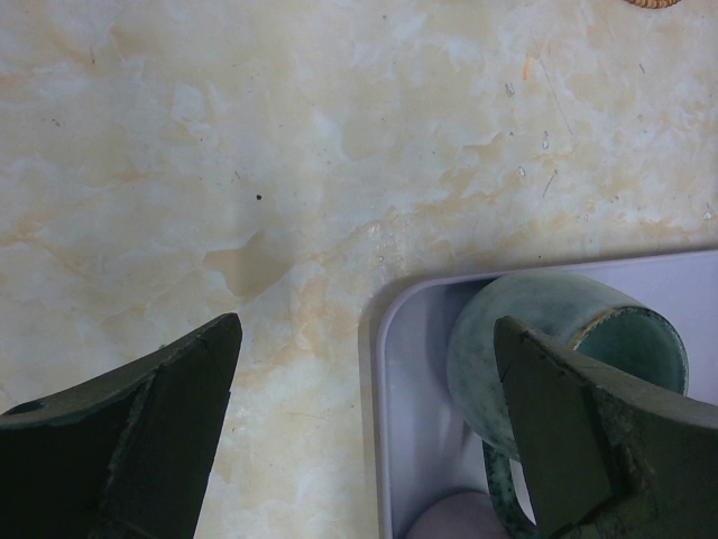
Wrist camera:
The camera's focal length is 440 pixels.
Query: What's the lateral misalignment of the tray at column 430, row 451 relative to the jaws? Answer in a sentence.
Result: That's 3.7cm to the right.
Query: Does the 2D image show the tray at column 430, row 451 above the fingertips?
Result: No.
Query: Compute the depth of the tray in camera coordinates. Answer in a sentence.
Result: It's about 25.4cm away.
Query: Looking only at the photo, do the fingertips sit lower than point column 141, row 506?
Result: No.
